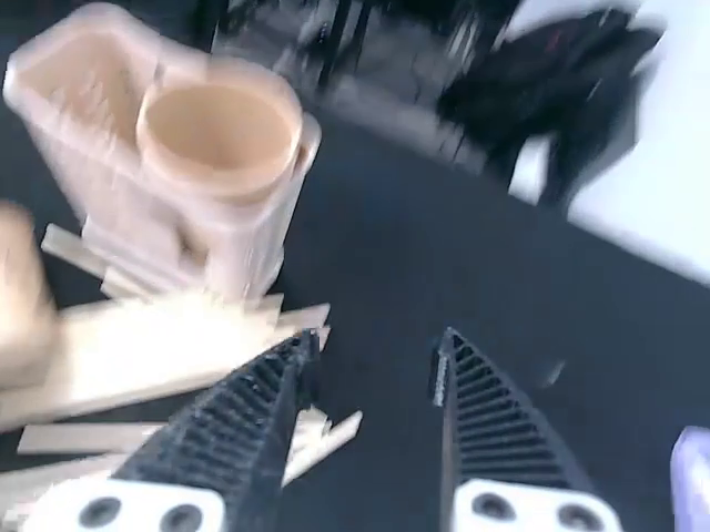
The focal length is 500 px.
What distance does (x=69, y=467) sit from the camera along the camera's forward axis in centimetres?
31.1

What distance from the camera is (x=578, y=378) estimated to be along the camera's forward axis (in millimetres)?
412

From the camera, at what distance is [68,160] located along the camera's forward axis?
303 mm

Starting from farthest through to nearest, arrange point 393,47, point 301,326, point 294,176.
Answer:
point 393,47, point 301,326, point 294,176

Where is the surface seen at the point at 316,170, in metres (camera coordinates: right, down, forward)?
(-0.027, -0.075, 0.428)

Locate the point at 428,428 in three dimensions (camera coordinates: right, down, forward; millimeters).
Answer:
(59, 125, 370)

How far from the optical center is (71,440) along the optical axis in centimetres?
31.6

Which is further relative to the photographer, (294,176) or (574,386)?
(574,386)

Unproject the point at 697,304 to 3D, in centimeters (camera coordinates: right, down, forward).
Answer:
(32.2, 4.3, 46.7)

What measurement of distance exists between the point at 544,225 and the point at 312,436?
0.28 m

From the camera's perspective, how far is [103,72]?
33.0 cm

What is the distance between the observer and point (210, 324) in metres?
0.36

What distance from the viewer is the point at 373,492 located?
0.35 m

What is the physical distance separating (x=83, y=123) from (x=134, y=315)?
132 mm

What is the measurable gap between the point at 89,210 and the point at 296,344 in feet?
0.93

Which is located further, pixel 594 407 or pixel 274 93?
pixel 594 407

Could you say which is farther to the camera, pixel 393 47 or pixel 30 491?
pixel 393 47

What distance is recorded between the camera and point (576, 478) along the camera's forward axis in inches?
3.24

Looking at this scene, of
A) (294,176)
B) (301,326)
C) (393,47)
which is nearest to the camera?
(294,176)

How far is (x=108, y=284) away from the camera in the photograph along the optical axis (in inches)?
13.92

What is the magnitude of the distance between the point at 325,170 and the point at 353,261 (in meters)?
0.09

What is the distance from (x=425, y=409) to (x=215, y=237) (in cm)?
19.9

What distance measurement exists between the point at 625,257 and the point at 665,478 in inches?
7.43
